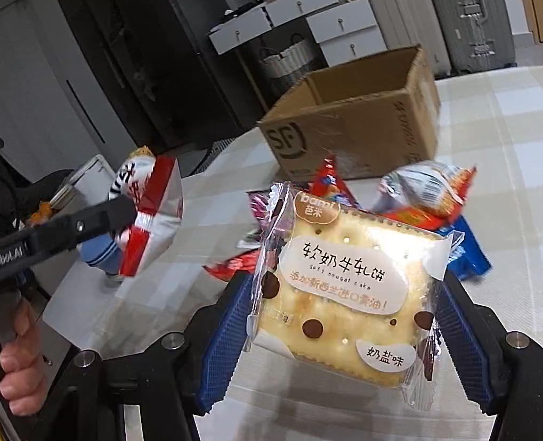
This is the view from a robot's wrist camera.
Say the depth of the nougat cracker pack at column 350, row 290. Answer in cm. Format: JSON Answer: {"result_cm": 10.5}
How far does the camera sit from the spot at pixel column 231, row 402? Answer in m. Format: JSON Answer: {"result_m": 0.268}
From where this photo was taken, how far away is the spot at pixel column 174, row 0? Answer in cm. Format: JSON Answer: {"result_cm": 182.3}
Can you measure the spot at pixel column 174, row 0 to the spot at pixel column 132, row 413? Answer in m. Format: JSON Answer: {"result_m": 2.335}
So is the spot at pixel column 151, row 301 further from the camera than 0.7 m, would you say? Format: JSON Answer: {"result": false}
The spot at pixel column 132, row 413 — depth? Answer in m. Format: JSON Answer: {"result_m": 0.322}
